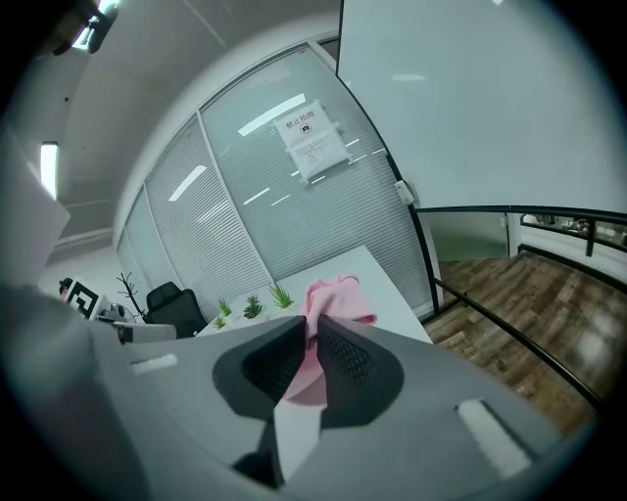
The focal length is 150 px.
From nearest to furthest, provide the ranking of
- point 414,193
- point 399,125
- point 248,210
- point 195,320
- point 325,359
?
point 325,359 → point 399,125 → point 414,193 → point 248,210 → point 195,320

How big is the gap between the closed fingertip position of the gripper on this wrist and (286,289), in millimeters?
679

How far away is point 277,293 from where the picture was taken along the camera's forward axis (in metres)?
0.461

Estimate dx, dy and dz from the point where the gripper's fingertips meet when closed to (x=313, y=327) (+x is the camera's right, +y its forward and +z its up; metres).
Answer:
(0.007, -0.003, -0.009)

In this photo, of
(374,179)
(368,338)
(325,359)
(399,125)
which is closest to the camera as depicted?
(368,338)

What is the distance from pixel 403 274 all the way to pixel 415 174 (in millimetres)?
665

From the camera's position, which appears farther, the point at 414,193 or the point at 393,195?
the point at 393,195

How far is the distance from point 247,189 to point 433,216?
1.358m

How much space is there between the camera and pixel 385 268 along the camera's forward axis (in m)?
0.930

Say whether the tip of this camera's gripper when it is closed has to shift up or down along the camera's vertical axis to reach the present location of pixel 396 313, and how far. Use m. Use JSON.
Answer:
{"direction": "down", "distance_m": 0.092}

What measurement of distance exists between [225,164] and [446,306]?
6.284ft

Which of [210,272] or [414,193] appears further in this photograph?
[210,272]

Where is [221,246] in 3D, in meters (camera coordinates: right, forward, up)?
(-0.728, 1.072, -0.007)

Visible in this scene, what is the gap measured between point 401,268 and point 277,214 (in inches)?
35.72

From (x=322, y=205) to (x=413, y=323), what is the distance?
791 millimetres

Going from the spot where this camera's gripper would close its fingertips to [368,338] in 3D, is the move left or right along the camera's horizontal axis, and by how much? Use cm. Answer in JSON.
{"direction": "right", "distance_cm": 3.5}

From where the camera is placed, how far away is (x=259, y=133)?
0.844 meters

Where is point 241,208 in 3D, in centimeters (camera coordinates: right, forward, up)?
(-51.2, 98.2, 25.9)

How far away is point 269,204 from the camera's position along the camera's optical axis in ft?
3.104

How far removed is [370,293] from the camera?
38.8cm

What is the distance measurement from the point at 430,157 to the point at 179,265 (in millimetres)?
2041

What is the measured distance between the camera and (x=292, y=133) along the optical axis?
2.650 feet

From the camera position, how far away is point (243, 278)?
1.104 meters

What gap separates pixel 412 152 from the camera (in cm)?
47.4

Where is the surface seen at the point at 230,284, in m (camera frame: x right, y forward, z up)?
(-0.701, 1.142, -0.332)

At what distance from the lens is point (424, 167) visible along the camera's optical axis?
0.460m

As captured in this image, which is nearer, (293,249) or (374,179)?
(374,179)
